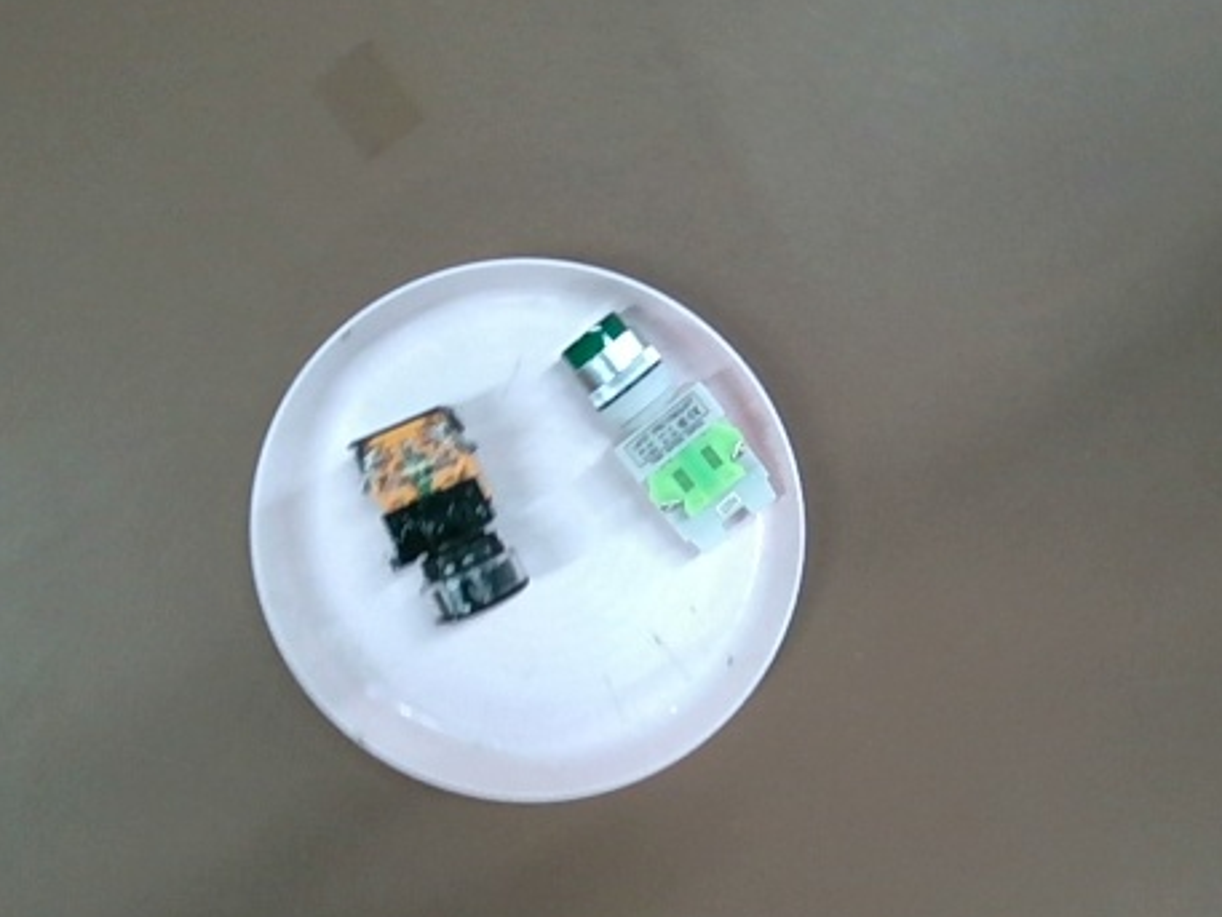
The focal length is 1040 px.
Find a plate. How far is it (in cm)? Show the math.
Pixel: (605, 672)
Edge pixels: (252, 530), (803, 530)
Apparent size = 803 − 252 = 551 px
Physical size ≈ 18.5 cm
Depth = focal length × physical size ÷ apparent size = 1040 × 18.5 ÷ 551 = 34.9 cm
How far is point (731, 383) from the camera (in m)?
0.351
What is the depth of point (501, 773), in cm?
37.3
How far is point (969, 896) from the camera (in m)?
0.412
